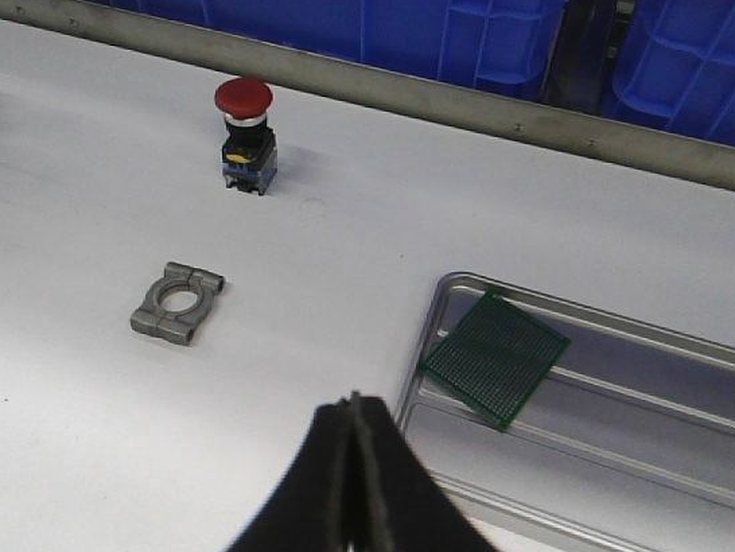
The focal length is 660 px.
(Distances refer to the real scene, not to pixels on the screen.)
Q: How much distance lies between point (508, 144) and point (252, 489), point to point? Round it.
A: Roughly 32cm
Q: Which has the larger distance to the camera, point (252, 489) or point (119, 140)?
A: Point (119, 140)
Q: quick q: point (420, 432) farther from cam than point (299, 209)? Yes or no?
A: No
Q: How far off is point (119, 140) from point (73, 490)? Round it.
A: Roughly 27cm
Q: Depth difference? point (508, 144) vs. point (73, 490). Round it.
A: Roughly 18cm
